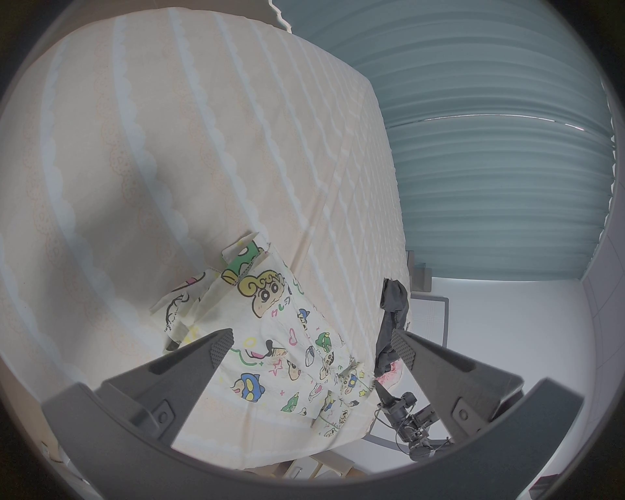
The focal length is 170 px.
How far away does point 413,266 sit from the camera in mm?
1846

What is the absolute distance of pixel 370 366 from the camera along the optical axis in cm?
62.6

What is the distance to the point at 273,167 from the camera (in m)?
0.207

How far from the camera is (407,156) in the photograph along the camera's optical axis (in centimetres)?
109.8

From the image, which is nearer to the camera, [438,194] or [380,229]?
[380,229]

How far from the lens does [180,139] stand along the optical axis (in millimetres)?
112

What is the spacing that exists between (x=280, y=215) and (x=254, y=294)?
122mm

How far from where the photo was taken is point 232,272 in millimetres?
139

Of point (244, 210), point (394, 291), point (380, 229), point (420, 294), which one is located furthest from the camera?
point (420, 294)

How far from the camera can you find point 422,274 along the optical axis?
5.852 feet

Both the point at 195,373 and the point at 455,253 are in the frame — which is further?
the point at 455,253

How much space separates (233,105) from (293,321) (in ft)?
0.876

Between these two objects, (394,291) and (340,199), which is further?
(394,291)

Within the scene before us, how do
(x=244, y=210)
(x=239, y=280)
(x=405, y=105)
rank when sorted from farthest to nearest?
(x=405, y=105)
(x=244, y=210)
(x=239, y=280)

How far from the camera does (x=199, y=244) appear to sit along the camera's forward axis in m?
0.137

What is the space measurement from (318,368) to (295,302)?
0.108m

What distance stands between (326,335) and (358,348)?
0.838ft

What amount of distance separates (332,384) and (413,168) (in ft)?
4.835

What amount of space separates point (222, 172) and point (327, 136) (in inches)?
10.17

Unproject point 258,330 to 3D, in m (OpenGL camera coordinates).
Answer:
(-0.046, -0.070, -0.134)

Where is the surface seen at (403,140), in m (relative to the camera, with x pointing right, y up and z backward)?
(0.688, 0.823, -1.031)

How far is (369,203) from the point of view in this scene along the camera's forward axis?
1.691 feet

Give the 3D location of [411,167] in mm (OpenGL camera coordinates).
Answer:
(791, 659, -1138)
